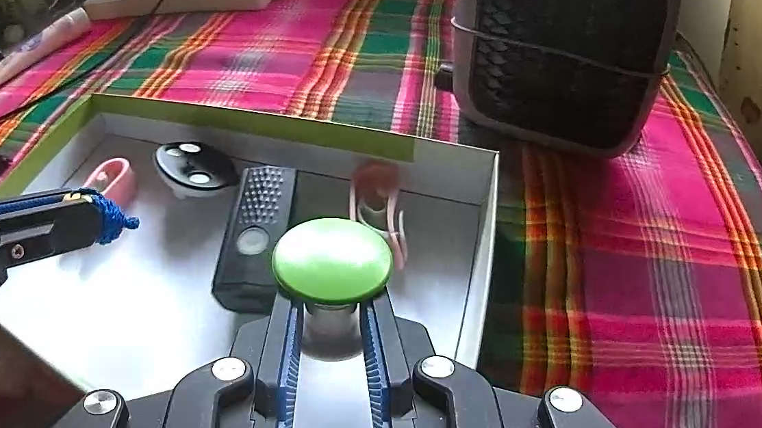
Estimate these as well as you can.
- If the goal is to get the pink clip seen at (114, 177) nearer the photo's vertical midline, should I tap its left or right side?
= left
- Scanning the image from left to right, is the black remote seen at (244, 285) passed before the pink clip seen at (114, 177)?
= no
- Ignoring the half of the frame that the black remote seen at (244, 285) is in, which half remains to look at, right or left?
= right
